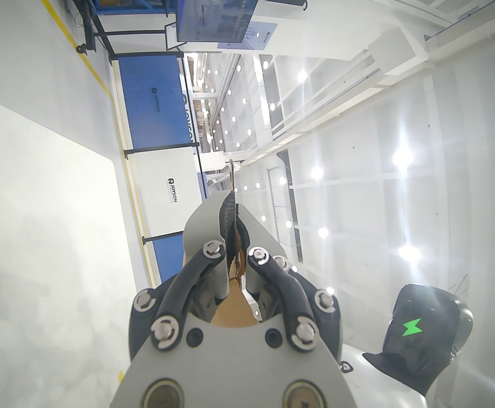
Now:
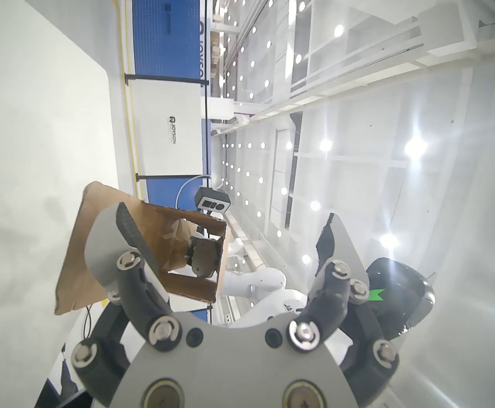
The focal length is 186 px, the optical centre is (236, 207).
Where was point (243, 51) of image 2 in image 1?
[223, 111]
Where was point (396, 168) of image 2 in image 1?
[389, 180]
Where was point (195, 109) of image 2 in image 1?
[190, 168]
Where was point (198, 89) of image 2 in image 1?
[190, 150]
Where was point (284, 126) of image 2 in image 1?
[274, 164]
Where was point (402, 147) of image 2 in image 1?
[389, 159]
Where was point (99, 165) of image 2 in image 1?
[113, 246]
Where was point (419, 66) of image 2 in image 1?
[381, 88]
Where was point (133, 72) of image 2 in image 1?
[131, 147]
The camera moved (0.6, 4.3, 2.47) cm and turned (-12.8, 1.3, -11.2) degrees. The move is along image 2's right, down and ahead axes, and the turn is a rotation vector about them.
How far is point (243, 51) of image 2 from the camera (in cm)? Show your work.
In image 1: (223, 111)
Lens distortion: too large to triangulate
Estimated depth ≈ 611.3 cm
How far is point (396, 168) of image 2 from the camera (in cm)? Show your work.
In image 1: (389, 180)
Lens distortion: too large to triangulate
Estimated depth ≈ 355.9 cm
